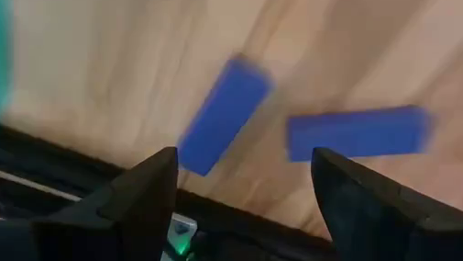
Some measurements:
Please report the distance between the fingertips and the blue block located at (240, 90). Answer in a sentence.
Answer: Measured from the fingertips, the blue block located at (240, 90) is 6.2 cm away.
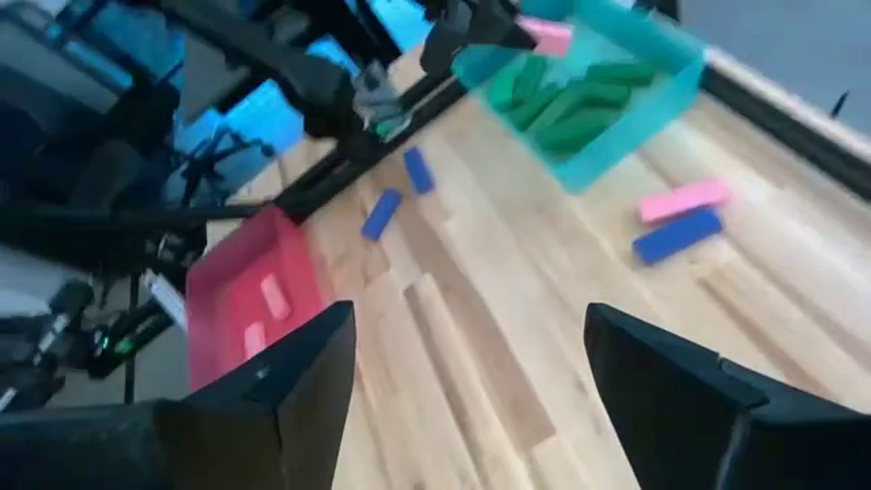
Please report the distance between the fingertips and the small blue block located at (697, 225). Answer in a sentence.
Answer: Measured from the fingertips, the small blue block located at (697, 225) is 37.2 cm away.
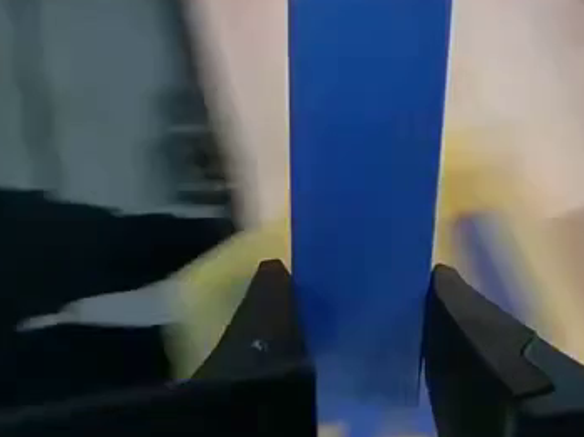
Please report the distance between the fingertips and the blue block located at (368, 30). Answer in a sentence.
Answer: Measured from the fingertips, the blue block located at (368, 30) is 5.3 cm away.
